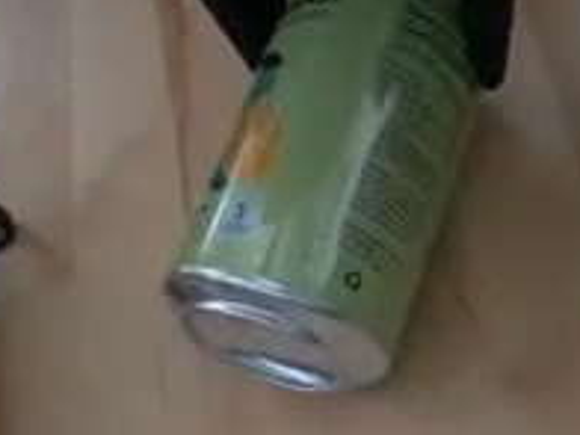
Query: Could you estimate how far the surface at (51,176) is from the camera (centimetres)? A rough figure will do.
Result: 40cm
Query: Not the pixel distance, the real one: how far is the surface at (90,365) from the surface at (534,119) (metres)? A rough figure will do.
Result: 0.17m
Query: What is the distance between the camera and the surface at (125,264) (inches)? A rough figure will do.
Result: 14in
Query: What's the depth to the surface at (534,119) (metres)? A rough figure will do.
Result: 0.31m
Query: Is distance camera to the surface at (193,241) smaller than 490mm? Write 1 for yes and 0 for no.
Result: 1
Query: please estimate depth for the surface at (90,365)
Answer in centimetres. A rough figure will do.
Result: 33cm
